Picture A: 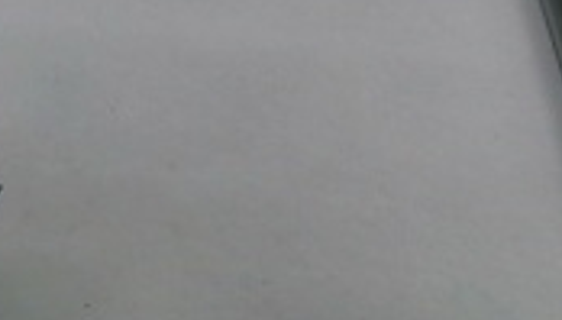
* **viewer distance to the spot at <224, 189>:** 0.136 meters.
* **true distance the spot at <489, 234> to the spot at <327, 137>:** 0.036 meters.
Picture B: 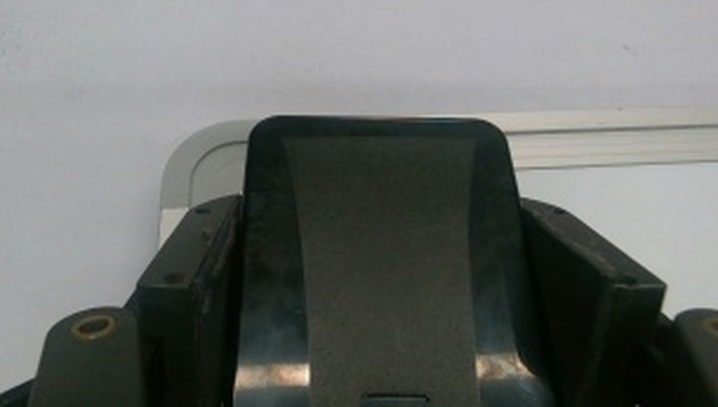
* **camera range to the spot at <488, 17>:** 0.178 meters.
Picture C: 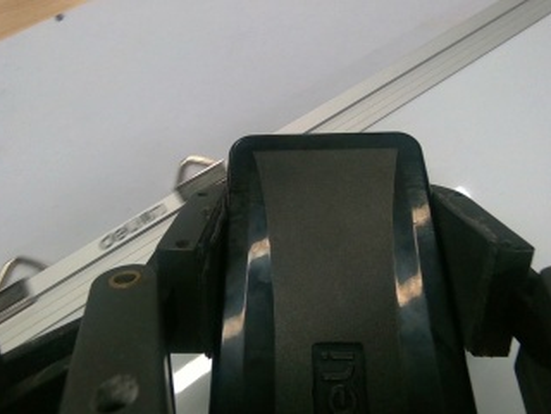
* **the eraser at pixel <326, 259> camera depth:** 0.076 meters.
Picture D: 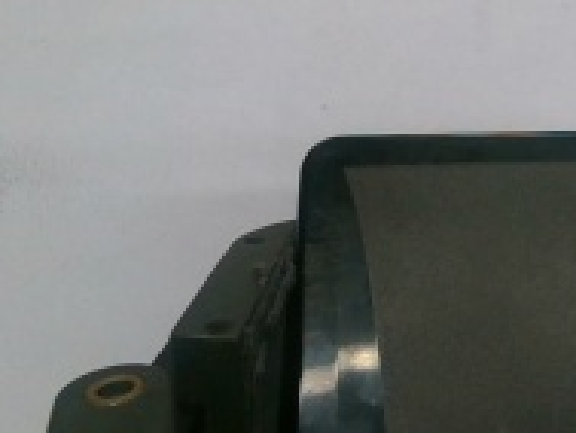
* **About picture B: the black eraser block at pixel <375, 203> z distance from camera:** 0.086 meters.
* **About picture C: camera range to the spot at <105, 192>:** 0.142 meters.
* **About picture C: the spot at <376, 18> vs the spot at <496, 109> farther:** The spot at <376, 18>.
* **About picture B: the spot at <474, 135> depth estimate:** 0.097 meters.
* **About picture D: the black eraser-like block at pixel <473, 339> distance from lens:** 0.075 meters.
